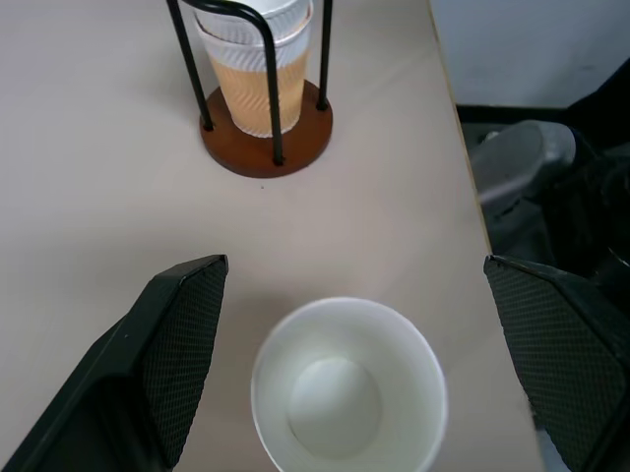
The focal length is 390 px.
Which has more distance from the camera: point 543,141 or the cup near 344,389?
point 543,141
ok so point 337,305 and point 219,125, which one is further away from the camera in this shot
point 219,125
